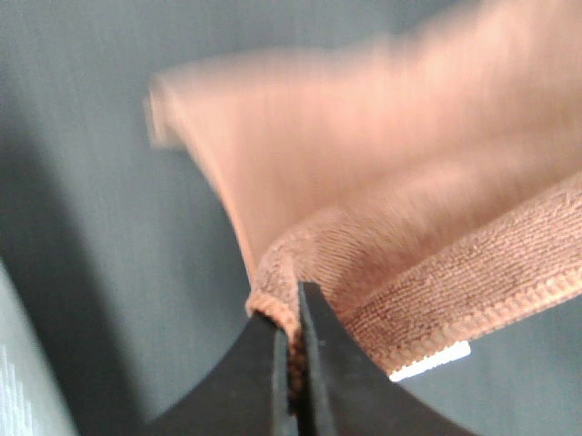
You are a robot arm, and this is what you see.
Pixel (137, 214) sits 27.9 cm from the camera.
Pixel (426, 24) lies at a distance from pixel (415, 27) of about 0.8 cm.
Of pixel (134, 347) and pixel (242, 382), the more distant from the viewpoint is pixel (134, 347).
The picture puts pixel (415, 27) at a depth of 29.7 cm.
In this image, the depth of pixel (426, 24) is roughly 29.7 cm.
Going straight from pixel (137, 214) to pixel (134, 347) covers 7.9 cm.
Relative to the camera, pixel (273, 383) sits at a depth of 7.3 cm.
